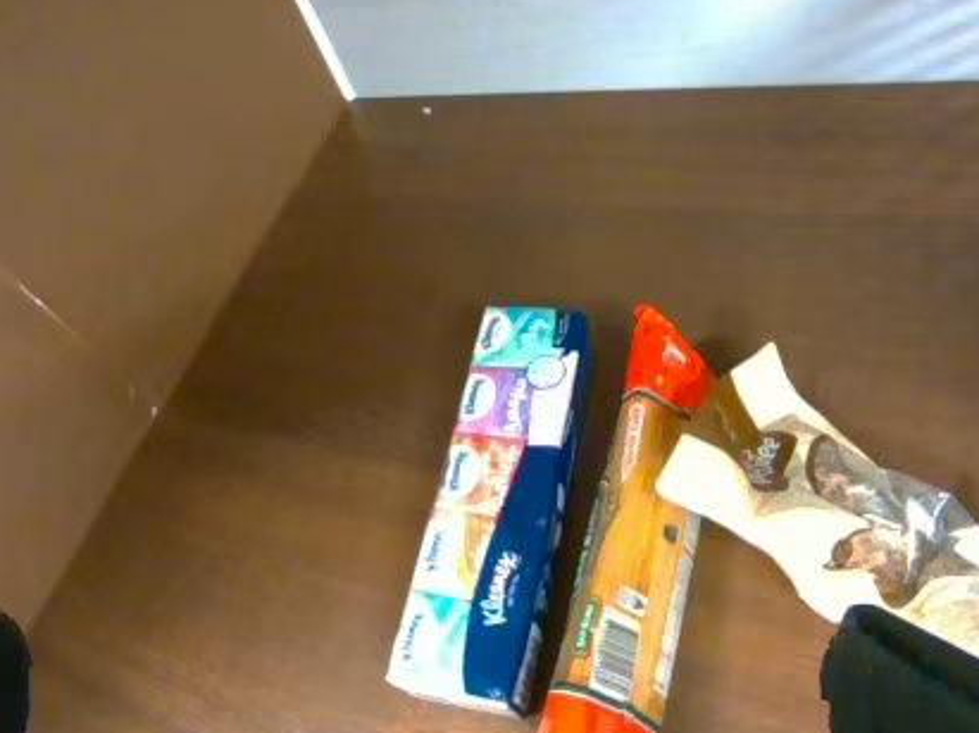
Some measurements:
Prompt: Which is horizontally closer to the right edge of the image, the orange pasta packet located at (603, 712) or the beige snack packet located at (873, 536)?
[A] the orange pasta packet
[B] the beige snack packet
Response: [B]

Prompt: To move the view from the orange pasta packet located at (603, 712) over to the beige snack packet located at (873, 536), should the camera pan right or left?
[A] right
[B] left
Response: [A]

